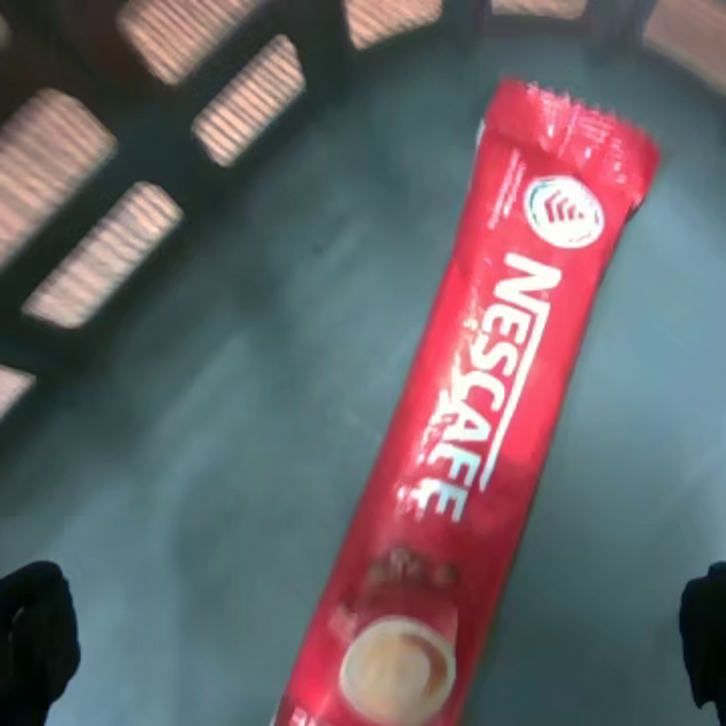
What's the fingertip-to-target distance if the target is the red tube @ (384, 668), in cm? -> 2.1
